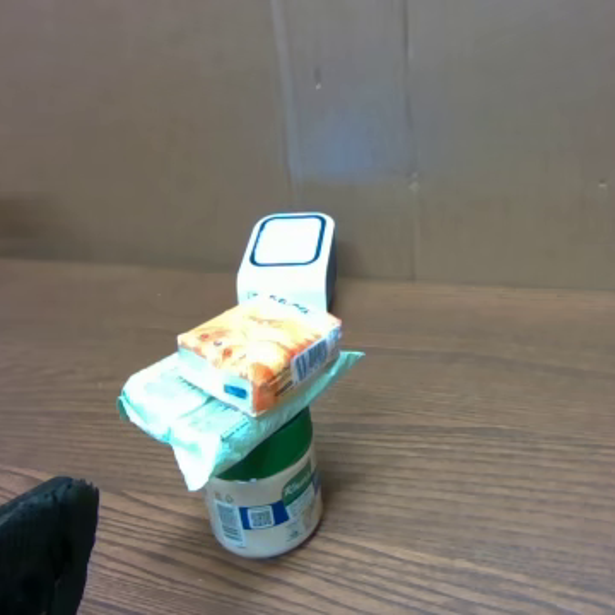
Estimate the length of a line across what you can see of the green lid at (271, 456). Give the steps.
True size ≈ 4.7 cm
Opposite edges: (240, 481), (312, 426)
Apparent size = sqrt((312 - 240)^2 + (481 - 426)^2) = 91 px
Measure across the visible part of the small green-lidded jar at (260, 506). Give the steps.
True size ≈ 6.7 cm
Opposite edges: (218, 539), (315, 466)
Apparent size = sqrt((315 - 218)^2 + (539 - 466)^2) = 121 px
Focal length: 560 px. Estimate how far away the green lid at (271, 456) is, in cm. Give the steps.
Depth = focal length * true size / apparent size = 560 * 4.7 / 91 = 28.9 cm
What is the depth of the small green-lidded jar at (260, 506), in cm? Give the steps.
Depth = focal length * true size / apparent size = 560 * 6.7 / 121 = 31.0 cm
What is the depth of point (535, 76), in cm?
52.5
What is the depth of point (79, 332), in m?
0.596
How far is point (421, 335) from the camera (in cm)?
53.4
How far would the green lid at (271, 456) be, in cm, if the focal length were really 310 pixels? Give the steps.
Depth = focal length * true size / apparent size = 310 * 4.7 / 91 = 16.0 cm
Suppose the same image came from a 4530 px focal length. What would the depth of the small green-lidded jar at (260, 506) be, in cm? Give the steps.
Depth = focal length * true size / apparent size = 4530 * 6.7 / 121 = 250.8 cm
